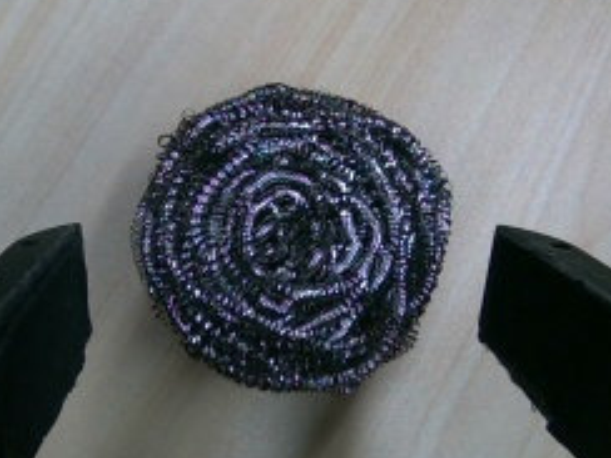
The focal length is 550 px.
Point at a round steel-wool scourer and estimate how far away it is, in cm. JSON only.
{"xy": [294, 216], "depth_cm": 9.3}
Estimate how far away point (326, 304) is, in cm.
9.1
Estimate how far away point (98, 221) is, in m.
0.130
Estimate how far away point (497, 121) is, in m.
0.139
